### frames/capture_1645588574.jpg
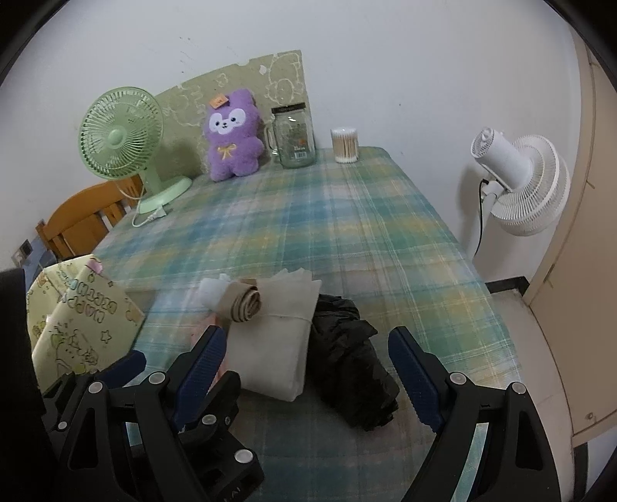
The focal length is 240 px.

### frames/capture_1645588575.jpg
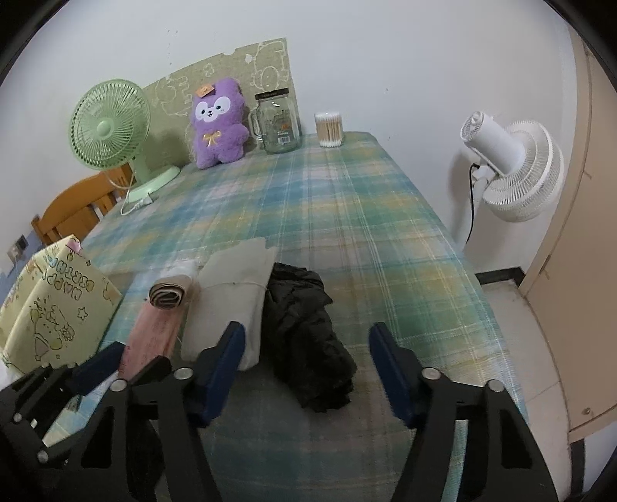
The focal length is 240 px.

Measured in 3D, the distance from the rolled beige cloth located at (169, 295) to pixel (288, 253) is 11.7 cm.
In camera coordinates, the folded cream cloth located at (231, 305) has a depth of 13.7 cm.
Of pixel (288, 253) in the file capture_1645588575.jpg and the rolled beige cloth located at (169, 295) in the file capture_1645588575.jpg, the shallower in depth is the rolled beige cloth located at (169, 295) in the file capture_1645588575.jpg.
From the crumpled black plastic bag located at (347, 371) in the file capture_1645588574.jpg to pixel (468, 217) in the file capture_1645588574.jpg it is 78.8 cm.
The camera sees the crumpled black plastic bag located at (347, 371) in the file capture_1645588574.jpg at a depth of 12.9 cm.
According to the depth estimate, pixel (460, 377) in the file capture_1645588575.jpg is 11.5 cm from the camera.
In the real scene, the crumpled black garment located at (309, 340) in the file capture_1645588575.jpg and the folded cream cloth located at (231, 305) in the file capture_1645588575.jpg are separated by 5.1 cm, point to point.
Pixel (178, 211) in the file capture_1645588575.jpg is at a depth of 35.0 cm.
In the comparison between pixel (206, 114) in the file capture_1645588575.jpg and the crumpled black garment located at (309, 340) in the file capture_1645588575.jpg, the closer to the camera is the crumpled black garment located at (309, 340) in the file capture_1645588575.jpg.
